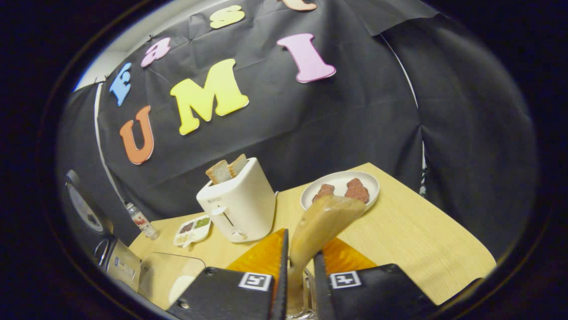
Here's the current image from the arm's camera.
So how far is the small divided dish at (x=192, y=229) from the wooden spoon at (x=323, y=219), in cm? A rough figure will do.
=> Roughly 54 centimeters.
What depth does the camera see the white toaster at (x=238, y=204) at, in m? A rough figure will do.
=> Roughly 0.30 meters.
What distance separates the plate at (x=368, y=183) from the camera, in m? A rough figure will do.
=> Roughly 0.37 meters.
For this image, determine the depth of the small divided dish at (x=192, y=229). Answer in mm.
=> Roughly 435 millimeters.
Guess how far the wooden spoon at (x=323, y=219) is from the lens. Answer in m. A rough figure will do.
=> Roughly 0.08 meters.
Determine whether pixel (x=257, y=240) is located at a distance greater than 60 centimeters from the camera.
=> No.
